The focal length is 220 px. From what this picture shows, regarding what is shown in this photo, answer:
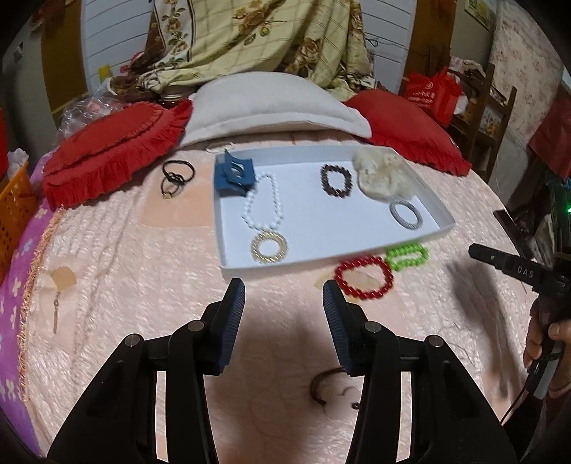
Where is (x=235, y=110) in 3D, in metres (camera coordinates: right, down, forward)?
(-0.089, -0.235, 0.365)

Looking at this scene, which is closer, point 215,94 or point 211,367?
point 211,367

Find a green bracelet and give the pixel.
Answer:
(407, 256)

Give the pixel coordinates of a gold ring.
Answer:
(270, 247)

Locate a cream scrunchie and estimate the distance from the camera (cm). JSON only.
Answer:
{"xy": [380, 175], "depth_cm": 31.9}

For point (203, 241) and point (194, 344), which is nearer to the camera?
point (194, 344)

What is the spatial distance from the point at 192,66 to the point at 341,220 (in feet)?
2.823

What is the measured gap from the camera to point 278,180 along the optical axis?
1.095ft

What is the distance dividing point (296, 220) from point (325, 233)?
1.61 inches

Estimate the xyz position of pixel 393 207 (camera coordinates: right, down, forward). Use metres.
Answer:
(0.172, -0.041, 0.308)

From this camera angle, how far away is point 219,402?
0.143m

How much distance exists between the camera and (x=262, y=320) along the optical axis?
0.650 ft

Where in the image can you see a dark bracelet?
(335,180)

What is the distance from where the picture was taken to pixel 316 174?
0.351 metres

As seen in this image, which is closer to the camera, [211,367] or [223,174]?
[211,367]

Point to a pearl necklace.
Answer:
(262, 203)

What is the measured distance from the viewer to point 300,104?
1.246ft

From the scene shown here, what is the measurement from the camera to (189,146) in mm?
373

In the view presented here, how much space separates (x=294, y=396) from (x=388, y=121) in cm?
57.7

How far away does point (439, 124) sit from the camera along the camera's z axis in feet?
2.650

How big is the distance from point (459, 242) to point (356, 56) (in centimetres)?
93.4

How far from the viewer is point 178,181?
1.011 ft

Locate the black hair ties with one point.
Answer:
[176,175]
